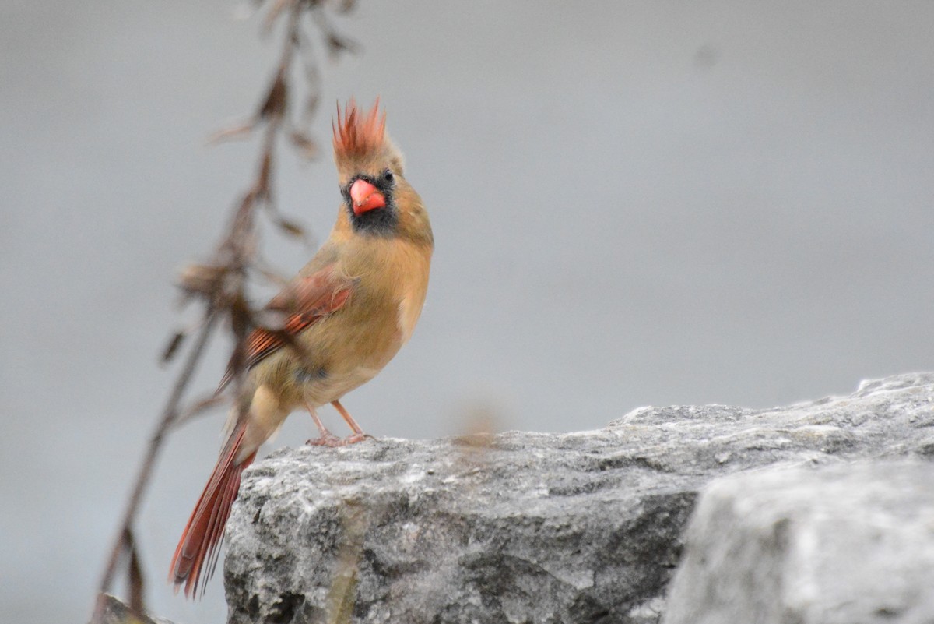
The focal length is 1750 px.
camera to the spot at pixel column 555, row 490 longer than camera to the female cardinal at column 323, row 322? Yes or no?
no
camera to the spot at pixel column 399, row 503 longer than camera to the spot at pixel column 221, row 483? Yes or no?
no
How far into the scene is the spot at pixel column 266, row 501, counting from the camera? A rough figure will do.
0.55 meters
